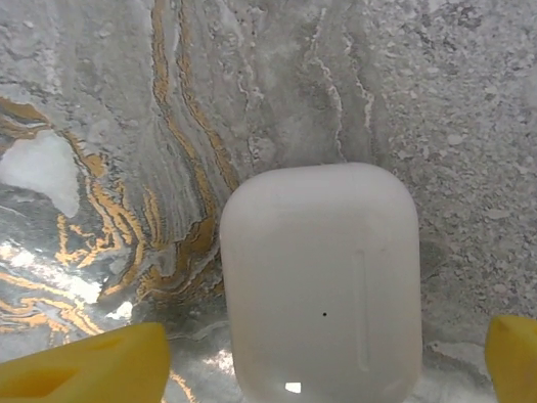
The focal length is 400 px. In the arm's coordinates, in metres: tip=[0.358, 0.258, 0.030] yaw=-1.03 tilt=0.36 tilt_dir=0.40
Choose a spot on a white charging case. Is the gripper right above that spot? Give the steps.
White charging case: pixel (319, 239)
Spot straight below the gripper: (327, 337)
Error right in the image ≈ -0.002 m
Error up in the image ≈ 0.026 m
Image right, in the arm's axes = (cos(yaw), sin(yaw)) = (cos(-1.03), sin(-1.03)) = (0.515, -0.857)
Image up, in the arm's axes = (-sin(yaw), cos(yaw)) = (0.857, 0.515)
Move = error right · image right + error up · image up = -0.002 · (0.515, -0.857) + 0.026 · (0.857, 0.515) = (0.021, 0.015) m
New position = tip + move = (0.358, 0.258) + (0.021, 0.015) = (0.379, 0.273) m
Length of the move = √(0.021² + 0.015²) = 0.026 m
Lined up (within 0.02 m)? 0.026 ≥ 0.02, so no
